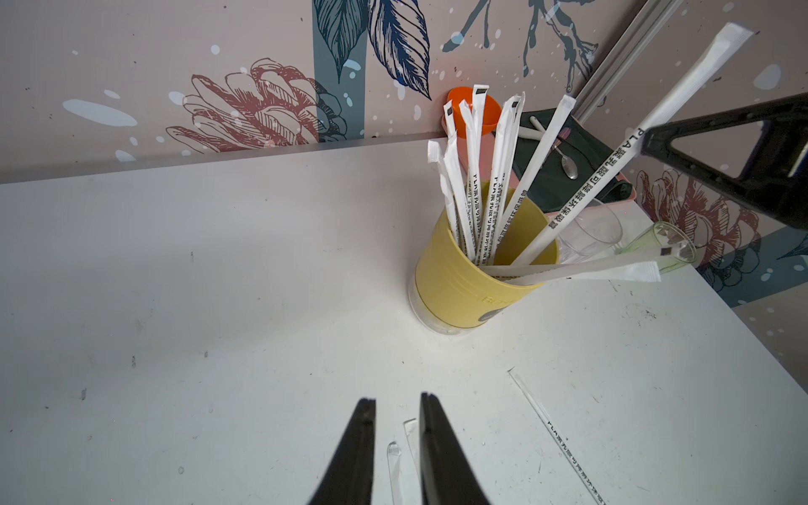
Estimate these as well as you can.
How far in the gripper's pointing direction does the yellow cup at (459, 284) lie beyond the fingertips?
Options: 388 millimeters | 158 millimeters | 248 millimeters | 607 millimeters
158 millimeters

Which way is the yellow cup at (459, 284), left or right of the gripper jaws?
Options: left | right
right

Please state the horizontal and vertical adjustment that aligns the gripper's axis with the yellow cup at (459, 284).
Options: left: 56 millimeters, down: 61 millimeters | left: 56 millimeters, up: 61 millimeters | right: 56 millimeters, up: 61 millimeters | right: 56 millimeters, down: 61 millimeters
right: 56 millimeters, down: 61 millimeters

